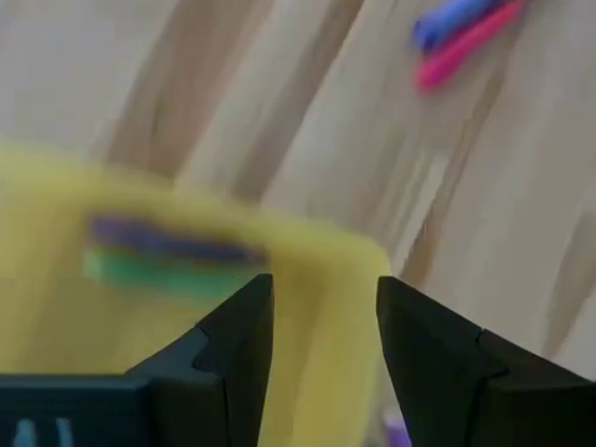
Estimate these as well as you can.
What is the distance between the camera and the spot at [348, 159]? 228 mm
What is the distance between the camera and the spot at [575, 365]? 249 mm
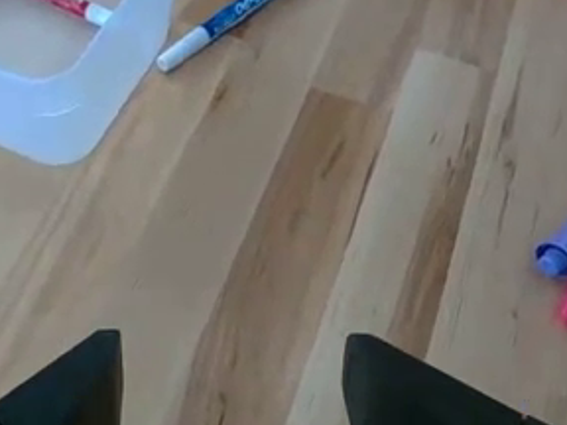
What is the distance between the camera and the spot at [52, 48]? 333 mm
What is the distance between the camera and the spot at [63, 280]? 264 mm
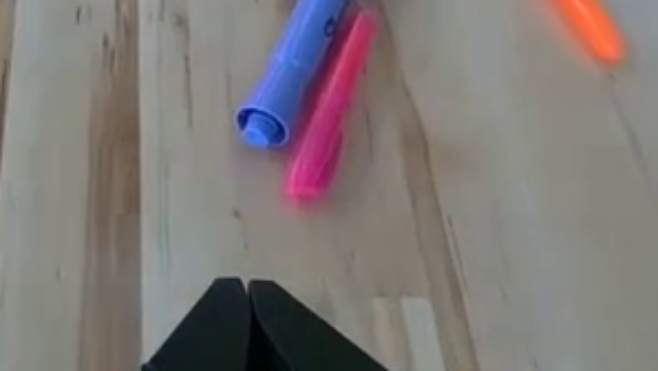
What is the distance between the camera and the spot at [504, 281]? 239 mm
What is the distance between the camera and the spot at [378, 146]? 253 mm
